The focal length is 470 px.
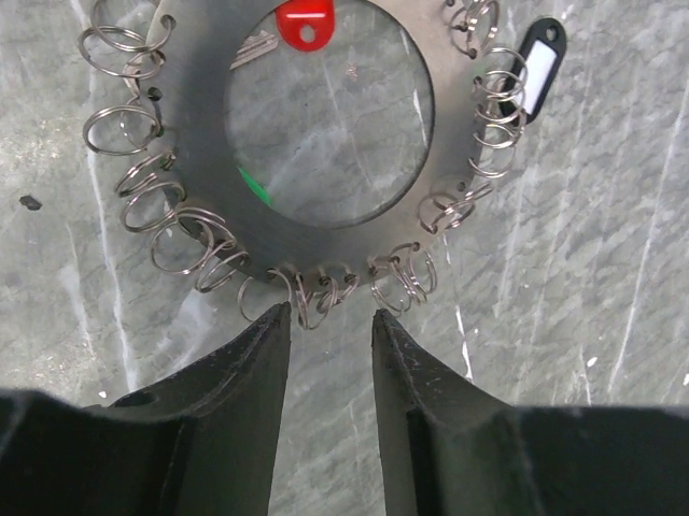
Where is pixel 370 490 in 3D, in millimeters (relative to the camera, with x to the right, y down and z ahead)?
(14, 121, 239)

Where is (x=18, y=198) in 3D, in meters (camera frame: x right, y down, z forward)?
(-0.106, -0.019, 0.150)

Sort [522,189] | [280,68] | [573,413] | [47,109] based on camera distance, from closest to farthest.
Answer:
[573,413] < [47,109] < [280,68] < [522,189]

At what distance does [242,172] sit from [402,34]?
85 mm

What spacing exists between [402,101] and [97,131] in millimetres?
114

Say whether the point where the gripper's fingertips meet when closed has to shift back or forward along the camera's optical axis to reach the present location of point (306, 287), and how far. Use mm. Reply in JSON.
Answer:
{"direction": "forward", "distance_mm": 45}

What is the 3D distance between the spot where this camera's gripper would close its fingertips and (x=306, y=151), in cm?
6.9

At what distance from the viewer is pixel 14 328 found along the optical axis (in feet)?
0.523

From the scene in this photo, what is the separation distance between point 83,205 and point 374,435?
0.165 metres

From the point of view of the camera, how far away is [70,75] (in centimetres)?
14.8

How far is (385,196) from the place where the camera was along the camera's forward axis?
20.0cm

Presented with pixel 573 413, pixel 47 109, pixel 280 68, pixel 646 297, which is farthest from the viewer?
pixel 646 297

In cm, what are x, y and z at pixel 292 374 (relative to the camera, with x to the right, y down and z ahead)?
(-2.3, 5.1, 20.5)

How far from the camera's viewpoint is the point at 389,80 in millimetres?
187

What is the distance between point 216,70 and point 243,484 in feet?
0.439

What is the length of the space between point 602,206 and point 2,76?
0.270 m

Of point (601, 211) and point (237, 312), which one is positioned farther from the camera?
point (601, 211)

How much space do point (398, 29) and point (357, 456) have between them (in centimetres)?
19.6

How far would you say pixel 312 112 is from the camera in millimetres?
179

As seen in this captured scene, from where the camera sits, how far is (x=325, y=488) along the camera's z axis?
0.747 feet

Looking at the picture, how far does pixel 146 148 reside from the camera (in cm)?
16.0

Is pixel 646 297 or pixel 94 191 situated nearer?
pixel 94 191

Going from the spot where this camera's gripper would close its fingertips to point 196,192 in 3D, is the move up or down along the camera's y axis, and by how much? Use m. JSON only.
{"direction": "up", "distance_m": 0.042}

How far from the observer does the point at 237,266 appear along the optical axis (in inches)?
7.07

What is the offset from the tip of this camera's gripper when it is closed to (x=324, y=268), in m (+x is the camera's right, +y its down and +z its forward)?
(-0.004, -0.014, 0.046)

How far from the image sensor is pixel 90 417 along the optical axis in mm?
40

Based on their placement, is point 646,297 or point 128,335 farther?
point 646,297
